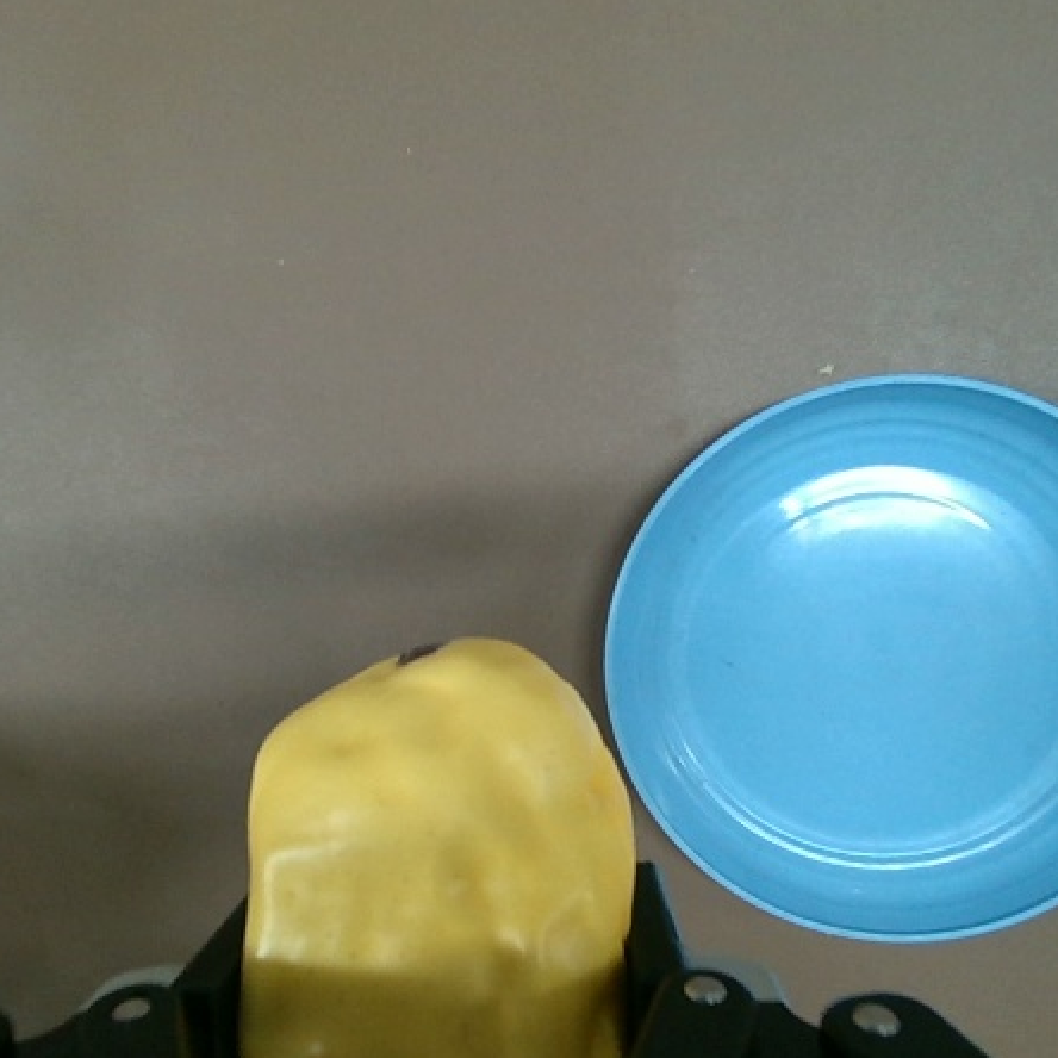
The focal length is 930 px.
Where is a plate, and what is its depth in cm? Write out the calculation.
Location: (911, 637)
Opposite edges: (910, 375), (910, 940)
Apparent size = 940 − 375 = 565 px
Real size ≈ 19.6 cm
Distance = focal length × real size / apparent size = 930 × 19.6 / 565 = 32.3 cm
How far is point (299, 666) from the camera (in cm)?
37.5
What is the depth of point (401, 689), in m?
0.138
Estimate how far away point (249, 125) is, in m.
0.350
